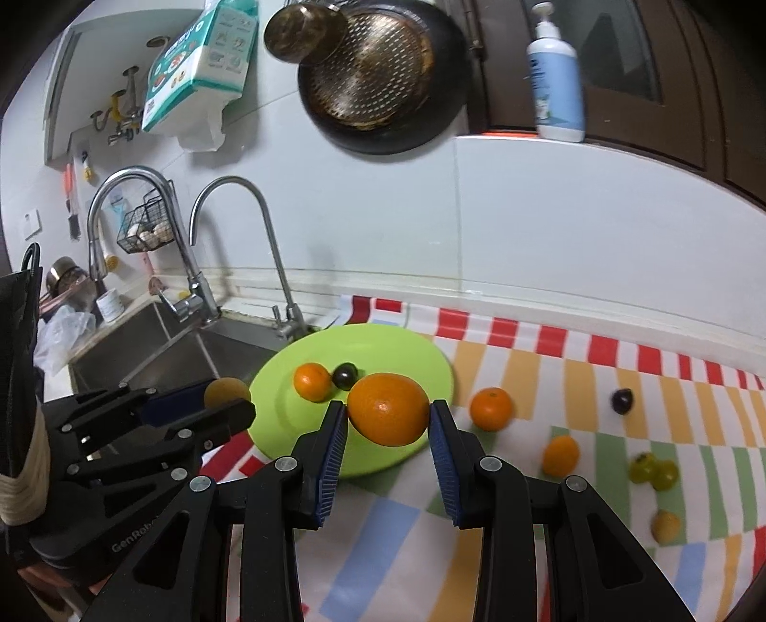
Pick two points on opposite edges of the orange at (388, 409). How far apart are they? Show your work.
Physical size: about 3.0 cm
Edge pixels: (388, 372), (388, 446)
Size in pixels = 446 - 372 = 74 px
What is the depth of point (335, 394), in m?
0.308
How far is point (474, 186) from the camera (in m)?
0.303
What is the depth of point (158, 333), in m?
0.548
